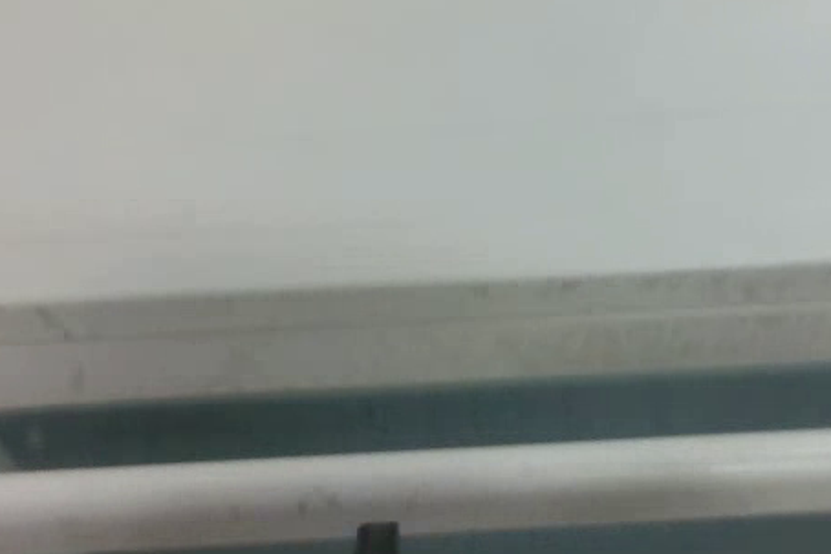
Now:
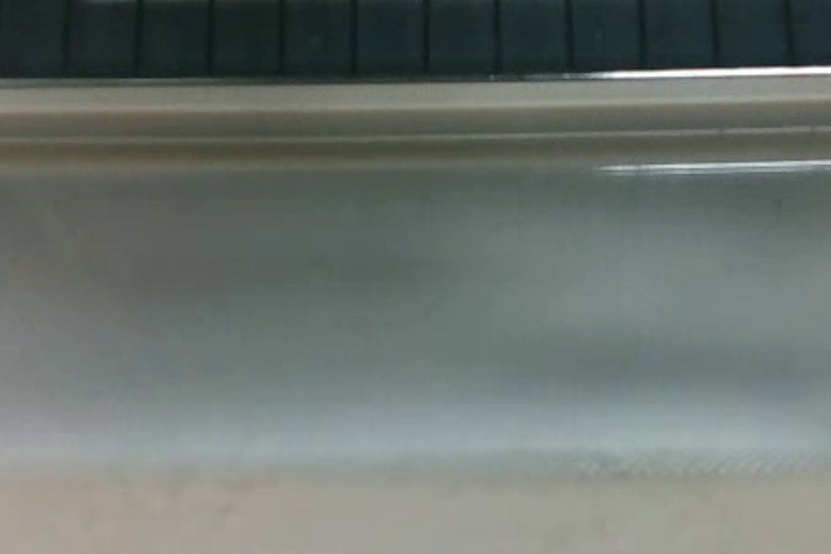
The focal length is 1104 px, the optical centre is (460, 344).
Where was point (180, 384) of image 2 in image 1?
out of view
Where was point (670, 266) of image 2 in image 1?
out of view
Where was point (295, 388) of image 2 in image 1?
out of view
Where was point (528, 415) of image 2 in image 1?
out of view
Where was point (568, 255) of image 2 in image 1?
out of view
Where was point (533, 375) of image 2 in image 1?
out of view
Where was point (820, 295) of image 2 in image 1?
out of view
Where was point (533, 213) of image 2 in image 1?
out of view
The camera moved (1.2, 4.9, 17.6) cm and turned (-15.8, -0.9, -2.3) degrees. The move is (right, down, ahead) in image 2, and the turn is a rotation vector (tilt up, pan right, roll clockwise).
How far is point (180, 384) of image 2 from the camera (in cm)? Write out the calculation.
In image 1: out of view, so can't triangulate
Estimated depth ~ 37.1 cm
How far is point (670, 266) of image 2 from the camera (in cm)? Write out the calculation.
In image 1: out of view, so can't triangulate
Estimated depth ~ 37.8 cm
